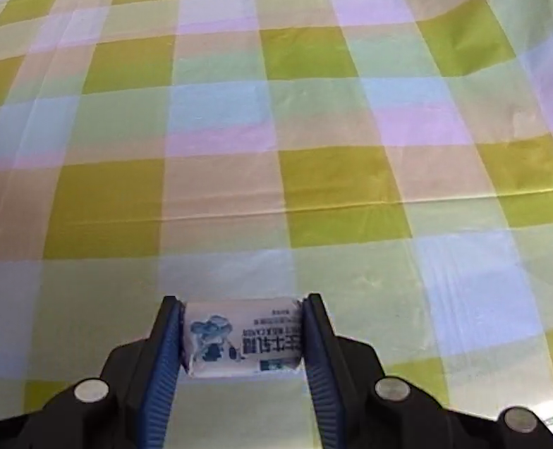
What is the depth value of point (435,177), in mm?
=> 212 mm
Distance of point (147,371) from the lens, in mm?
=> 84 mm
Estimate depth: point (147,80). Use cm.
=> 24.3 cm
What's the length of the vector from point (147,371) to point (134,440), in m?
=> 0.018 m
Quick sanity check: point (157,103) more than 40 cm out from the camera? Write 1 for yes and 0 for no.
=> 0
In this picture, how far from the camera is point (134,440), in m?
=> 0.069 m
